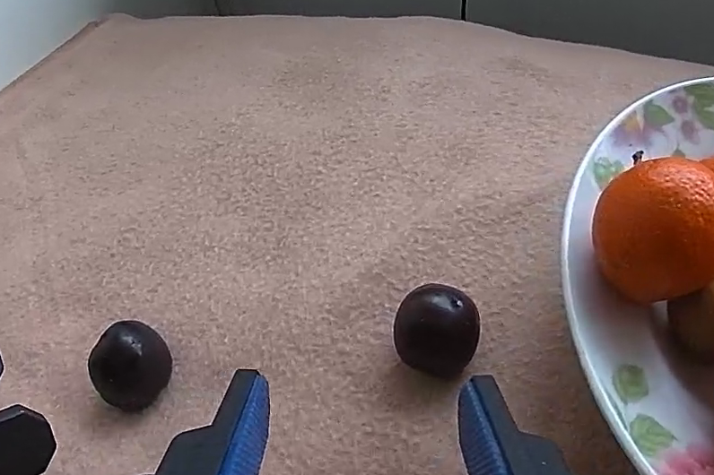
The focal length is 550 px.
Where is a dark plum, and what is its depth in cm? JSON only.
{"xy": [436, 323], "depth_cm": 14.2}
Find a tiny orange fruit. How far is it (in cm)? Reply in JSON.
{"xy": [666, 221], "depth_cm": 10.7}
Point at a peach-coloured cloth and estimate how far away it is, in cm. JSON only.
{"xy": [242, 185], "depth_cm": 21.9}
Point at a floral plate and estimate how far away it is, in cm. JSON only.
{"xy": [660, 403], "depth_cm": 11.1}
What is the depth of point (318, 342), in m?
0.165
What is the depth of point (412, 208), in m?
0.193
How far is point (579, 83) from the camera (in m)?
0.224
